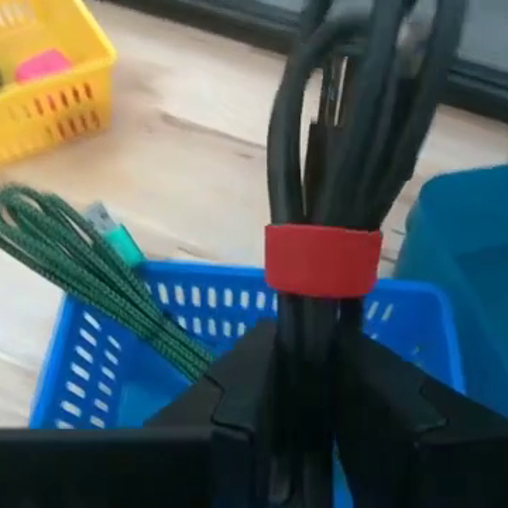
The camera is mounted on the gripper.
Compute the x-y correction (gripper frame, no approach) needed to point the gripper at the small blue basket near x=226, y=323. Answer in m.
left 0.025 meters, down 0.048 meters
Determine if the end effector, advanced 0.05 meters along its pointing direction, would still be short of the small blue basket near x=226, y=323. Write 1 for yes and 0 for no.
1
